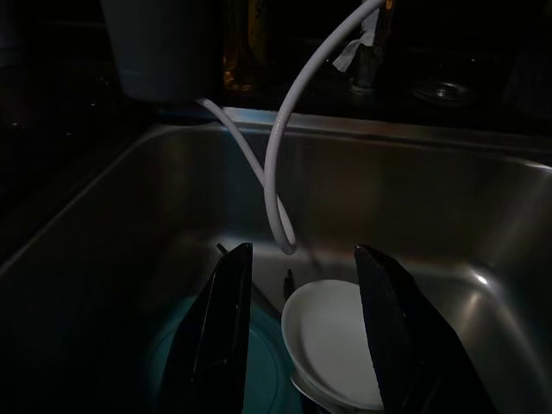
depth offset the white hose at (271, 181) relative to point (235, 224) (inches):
-8
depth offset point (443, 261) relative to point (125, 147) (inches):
5
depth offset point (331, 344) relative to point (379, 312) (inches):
12
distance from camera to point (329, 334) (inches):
16
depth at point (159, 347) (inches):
15
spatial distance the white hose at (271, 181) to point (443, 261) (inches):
13
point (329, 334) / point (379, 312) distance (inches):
13
